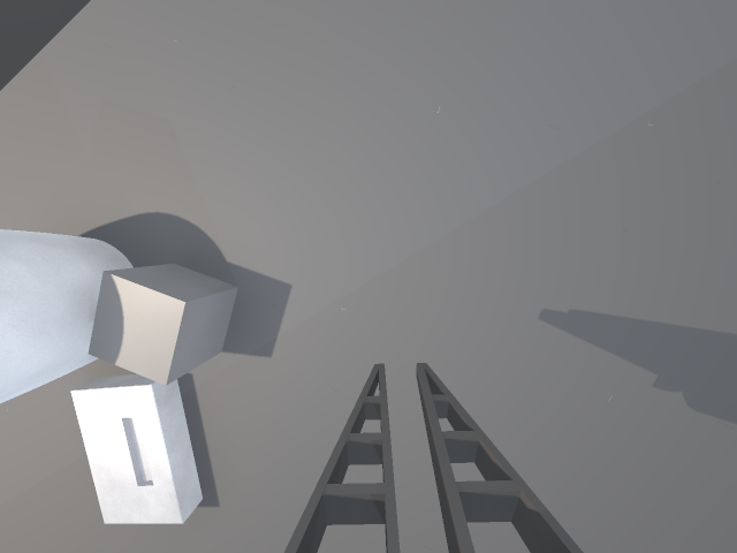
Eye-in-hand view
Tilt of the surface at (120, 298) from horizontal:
0°
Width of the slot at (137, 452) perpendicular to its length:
1.3 centimeters
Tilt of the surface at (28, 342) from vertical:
1°
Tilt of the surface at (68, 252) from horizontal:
85°
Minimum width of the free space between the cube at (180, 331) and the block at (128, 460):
2.8 centimeters
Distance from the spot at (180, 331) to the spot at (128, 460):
13.1 centimeters
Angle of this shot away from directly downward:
10°
